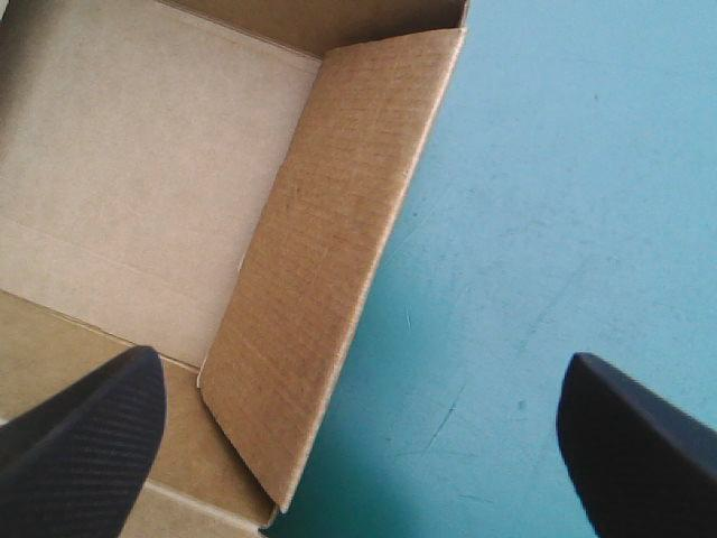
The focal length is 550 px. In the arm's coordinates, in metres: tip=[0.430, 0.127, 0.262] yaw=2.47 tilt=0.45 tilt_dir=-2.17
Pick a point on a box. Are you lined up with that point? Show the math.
Box: at (210, 156)
Where the gripper would land: (368, 331)
Offset right in the picture ≈ -0.088 m
Offset up in the picture ≈ 0.093 m
Picture right, in the arm's axes = (cos(yaw), sin(yaw)) = (cos(2.47), sin(2.47)) = (-0.783, 0.622)
Picture up, in the arm's axes = (-sin(yaw), cos(yaw)) = (-0.622, -0.783)
Move = offset right * picture right + offset up * picture up = -0.088 * (-0.783, 0.622) + 0.093 * (-0.622, -0.783) = (0.011, -0.128) m
Target = tip + move = (0.430, 0.127) + (0.011, -0.128) = (0.441, -0.001) m
Distance to move = sqrt(0.011^2 + (-0.128)^2) = 0.128 m
Lined up (within 0.02 m)? 0.128 >= 0.02, so no
